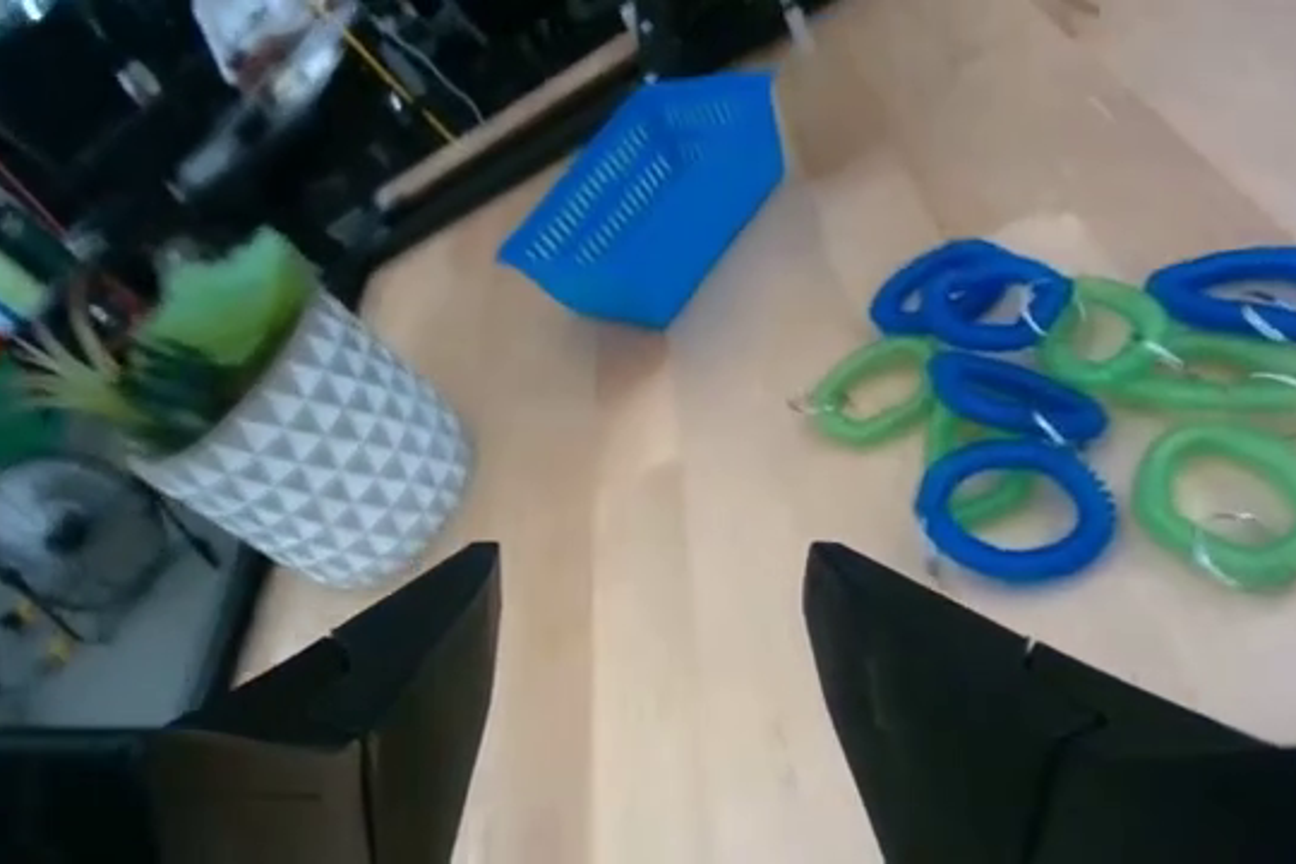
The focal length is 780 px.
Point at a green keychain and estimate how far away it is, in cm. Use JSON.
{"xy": [1251, 565], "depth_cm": 21.2}
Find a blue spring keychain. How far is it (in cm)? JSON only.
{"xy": [1006, 397], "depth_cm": 27.6}
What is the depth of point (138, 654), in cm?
222.4
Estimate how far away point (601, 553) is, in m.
0.355
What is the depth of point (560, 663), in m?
0.329
